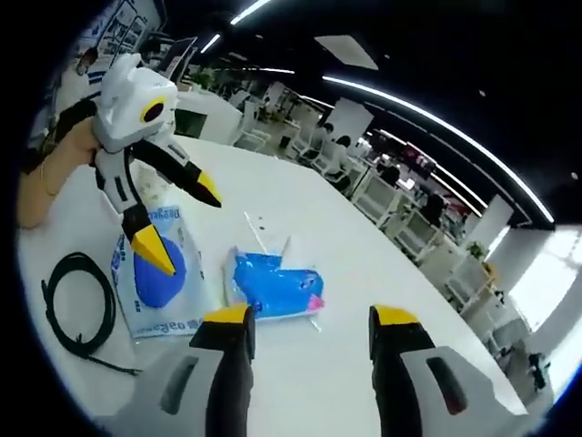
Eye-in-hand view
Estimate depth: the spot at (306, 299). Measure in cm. Its depth is about 24.6 centimetres.
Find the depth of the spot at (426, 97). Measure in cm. Roughly 261.5 centimetres from the viewpoint.
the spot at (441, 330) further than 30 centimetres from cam yep
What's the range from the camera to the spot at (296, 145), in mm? It's 3656 millimetres away.
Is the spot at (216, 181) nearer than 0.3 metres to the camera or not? nope
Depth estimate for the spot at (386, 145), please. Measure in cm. About 353.7 centimetres from the camera.
